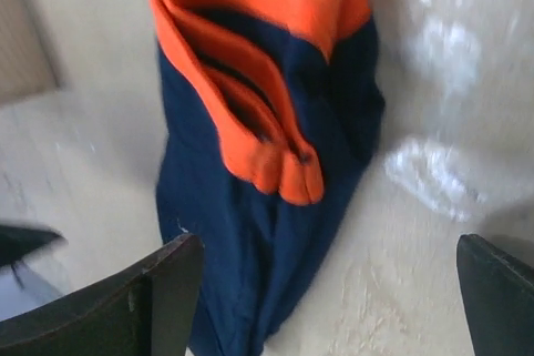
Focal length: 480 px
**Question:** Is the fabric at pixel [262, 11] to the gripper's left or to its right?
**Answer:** Aligning the TCP with the fabric at pixel [262, 11] requires a shift to the left.

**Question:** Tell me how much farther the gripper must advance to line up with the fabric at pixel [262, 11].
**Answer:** The forward distance from the fingertips along the tool axis to the fabric at pixel [262, 11] is 2.1in.

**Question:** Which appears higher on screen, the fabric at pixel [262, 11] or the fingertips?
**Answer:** In the picture, the fabric at pixel [262, 11] appears higher than the fingertips.

